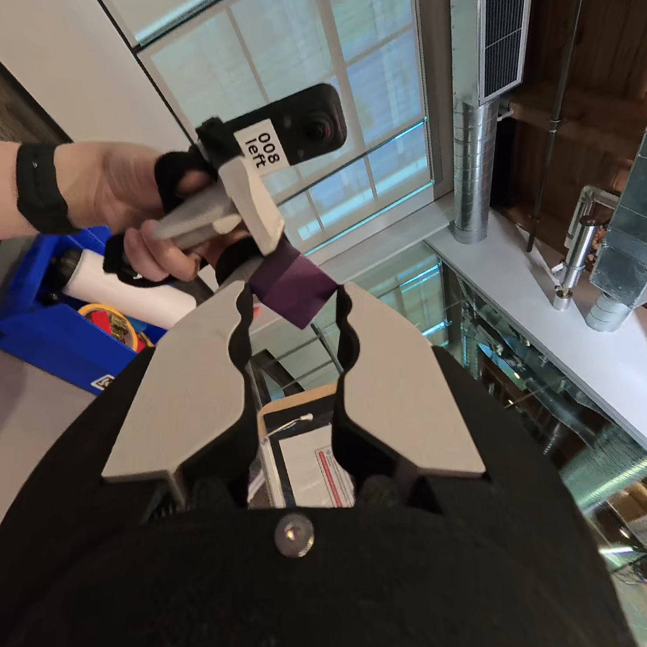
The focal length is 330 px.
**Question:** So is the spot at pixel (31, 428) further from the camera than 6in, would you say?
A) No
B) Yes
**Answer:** B) Yes

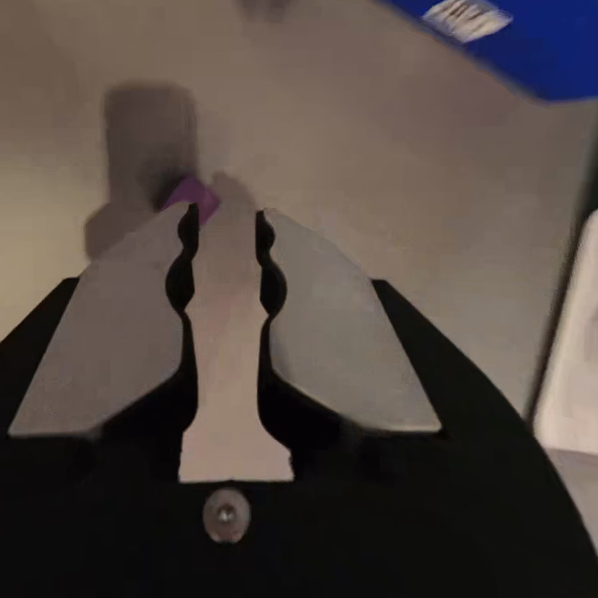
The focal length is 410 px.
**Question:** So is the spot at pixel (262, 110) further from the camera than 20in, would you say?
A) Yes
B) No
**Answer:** B) No

